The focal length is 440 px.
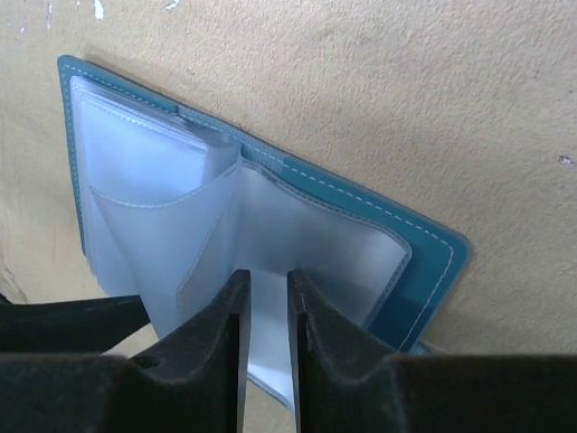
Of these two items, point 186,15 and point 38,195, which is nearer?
point 186,15

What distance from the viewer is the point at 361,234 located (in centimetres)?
13.2

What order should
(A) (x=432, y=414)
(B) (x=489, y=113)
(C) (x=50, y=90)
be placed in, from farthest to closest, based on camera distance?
1. (C) (x=50, y=90)
2. (B) (x=489, y=113)
3. (A) (x=432, y=414)

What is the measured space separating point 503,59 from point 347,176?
0.160 ft

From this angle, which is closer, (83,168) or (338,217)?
(338,217)

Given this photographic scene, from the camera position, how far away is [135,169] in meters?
0.151

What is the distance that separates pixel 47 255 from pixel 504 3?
264 mm

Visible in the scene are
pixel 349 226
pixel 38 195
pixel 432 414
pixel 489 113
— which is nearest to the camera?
pixel 432 414

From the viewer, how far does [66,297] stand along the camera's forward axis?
27.1 cm

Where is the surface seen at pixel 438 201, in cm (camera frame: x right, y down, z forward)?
(4.0, -0.4, 11.7)

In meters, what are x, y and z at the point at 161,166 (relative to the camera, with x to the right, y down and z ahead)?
(-0.043, -0.017, 0.147)

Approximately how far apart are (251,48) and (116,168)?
0.065m

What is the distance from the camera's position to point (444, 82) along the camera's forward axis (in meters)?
0.105

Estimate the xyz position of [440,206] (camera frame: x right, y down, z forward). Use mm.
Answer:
(40, -3, 117)

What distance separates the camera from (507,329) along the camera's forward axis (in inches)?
4.78

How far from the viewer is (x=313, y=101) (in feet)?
0.408

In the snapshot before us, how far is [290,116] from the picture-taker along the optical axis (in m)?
0.131

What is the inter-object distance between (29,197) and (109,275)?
0.304ft

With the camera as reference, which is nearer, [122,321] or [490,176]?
[490,176]

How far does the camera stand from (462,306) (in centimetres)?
12.6

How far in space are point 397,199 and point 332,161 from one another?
0.022 meters

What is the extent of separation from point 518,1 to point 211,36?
8.3 cm

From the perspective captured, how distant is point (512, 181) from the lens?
0.106 metres
